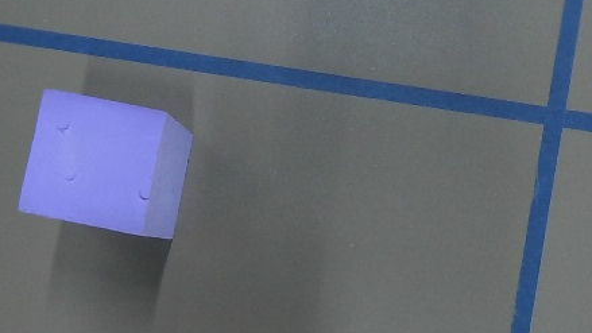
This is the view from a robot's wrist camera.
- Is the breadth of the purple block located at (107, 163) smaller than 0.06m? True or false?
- False
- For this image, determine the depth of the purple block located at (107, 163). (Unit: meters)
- 0.291m
